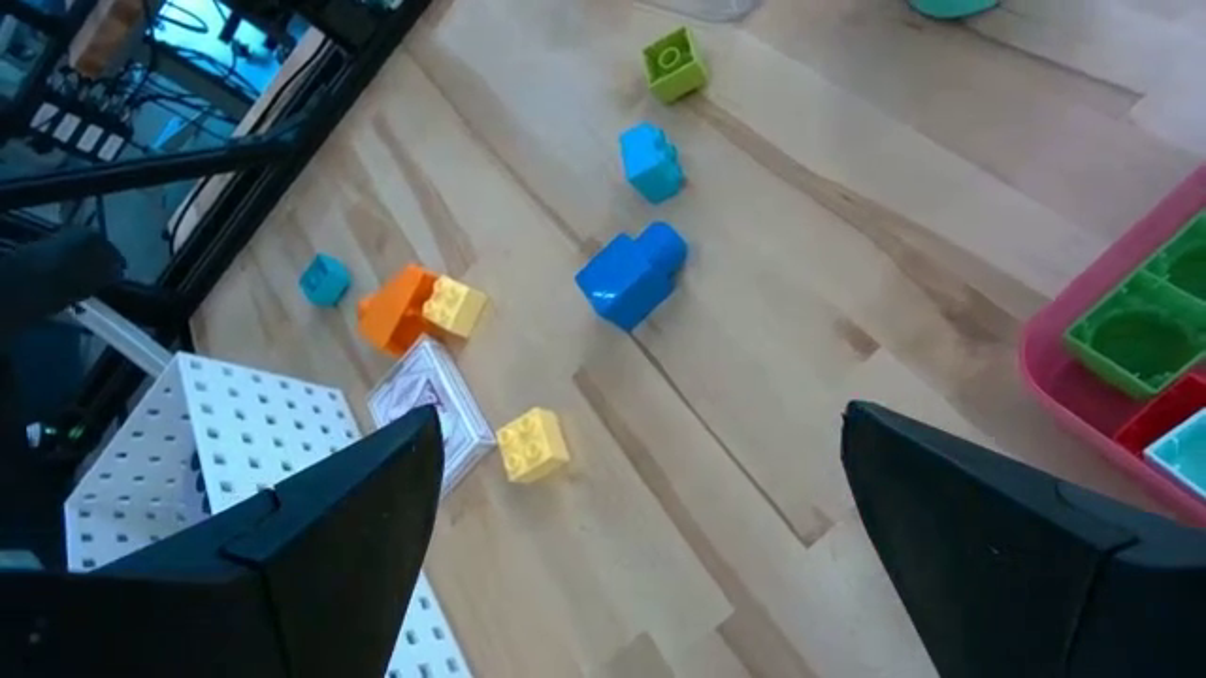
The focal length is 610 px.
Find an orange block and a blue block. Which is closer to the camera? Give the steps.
Orange block: at (391, 328), depth ≈ 41.9 cm
Blue block: at (654, 177), depth ≈ 34.5 cm
Compare the depths: 34.5 < 41.9
Closer to the camera: blue block
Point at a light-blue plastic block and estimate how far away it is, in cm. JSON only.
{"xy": [1174, 452], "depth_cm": 17.2}
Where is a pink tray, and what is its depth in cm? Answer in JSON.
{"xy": [1090, 407], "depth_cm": 23.1}
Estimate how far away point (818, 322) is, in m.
0.30
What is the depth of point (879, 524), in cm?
9.6
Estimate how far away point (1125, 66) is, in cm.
25.7
